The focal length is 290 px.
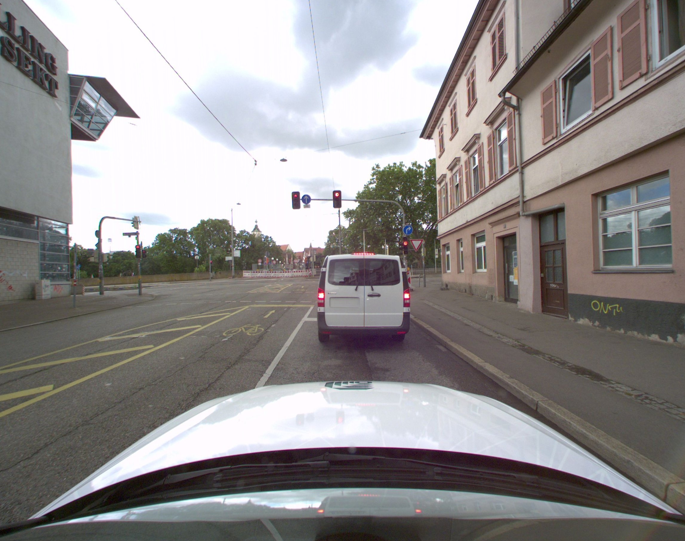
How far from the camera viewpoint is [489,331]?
22.7 feet

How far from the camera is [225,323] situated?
8413 millimetres

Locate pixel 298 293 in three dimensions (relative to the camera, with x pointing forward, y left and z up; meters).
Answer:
(17.19, 2.60, -1.36)

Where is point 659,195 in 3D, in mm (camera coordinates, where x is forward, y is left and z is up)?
(5482, -6049, 1419)

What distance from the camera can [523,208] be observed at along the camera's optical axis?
920 cm

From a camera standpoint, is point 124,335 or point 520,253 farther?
point 520,253

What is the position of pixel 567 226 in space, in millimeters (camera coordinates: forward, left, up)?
(7531, -5885, 1141)

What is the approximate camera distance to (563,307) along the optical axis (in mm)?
8136

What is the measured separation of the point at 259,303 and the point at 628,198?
12132mm

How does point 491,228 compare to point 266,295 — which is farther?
point 266,295

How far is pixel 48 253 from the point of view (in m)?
17.6

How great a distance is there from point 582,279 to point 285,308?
9.31 meters

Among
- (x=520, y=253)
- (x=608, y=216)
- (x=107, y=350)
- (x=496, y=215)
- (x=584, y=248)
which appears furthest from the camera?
(x=496, y=215)

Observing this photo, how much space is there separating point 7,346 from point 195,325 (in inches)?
146

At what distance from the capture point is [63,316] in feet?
37.0

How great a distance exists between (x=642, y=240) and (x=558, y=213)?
8.58 feet

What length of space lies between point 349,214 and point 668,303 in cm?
4224

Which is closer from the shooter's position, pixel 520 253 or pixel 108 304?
pixel 520 253

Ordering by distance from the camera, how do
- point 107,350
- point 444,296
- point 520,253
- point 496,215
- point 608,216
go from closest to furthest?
point 107,350 < point 608,216 < point 520,253 < point 496,215 < point 444,296

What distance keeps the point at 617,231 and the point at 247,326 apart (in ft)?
30.0

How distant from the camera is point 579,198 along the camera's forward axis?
7.13 meters

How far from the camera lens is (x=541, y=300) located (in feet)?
29.2

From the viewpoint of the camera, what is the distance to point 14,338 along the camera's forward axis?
7.45 metres
